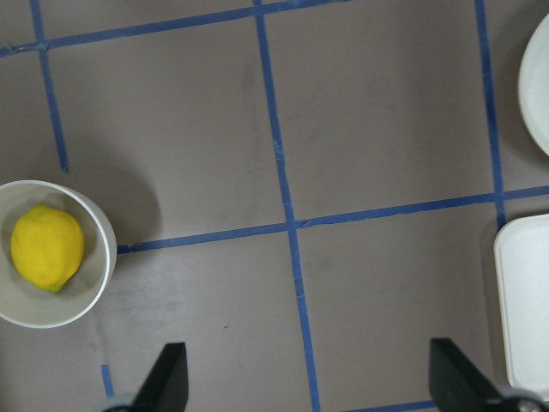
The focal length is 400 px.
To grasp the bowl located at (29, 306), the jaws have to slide left.
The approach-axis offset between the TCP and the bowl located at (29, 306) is 25.6 cm.
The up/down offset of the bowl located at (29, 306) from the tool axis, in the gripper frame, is 7.9 cm down.
